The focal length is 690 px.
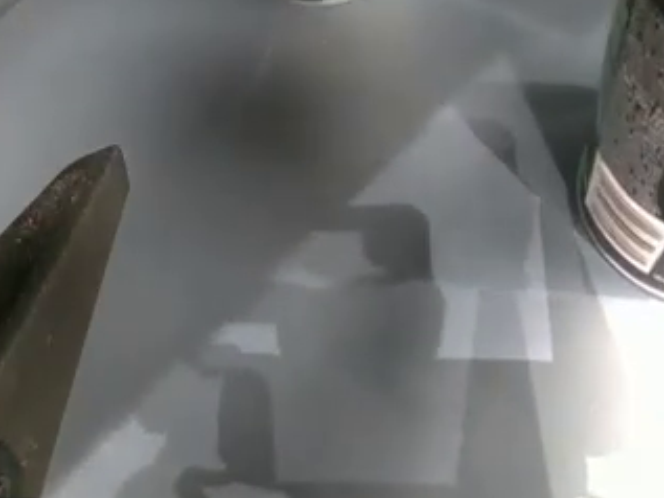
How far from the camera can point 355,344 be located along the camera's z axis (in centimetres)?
20.1

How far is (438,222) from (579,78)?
2.54 inches

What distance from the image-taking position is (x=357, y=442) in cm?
19.2

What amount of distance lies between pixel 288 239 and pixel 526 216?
7.2cm

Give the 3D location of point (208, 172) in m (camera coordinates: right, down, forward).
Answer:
(-0.041, -0.026, 0.229)

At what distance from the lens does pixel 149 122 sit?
24.1cm

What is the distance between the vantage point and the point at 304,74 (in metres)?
0.234

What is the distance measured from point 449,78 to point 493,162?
1.32 inches

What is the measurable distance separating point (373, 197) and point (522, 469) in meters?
0.088

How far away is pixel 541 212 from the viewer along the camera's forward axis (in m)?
0.202

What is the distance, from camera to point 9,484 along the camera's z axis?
0.082 m

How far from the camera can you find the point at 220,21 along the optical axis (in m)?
0.249

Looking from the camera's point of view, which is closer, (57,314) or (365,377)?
(57,314)

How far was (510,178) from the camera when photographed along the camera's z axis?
0.679ft

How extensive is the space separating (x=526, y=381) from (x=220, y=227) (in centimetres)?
10.4

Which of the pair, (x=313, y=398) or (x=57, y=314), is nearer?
(x=57, y=314)

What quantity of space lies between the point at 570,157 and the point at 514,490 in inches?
3.79

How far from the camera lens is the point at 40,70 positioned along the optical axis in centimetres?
25.9

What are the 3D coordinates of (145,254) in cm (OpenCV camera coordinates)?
(-6.0, 0.1, 22.5)

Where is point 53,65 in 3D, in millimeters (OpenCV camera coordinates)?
(-106, -70, 259)
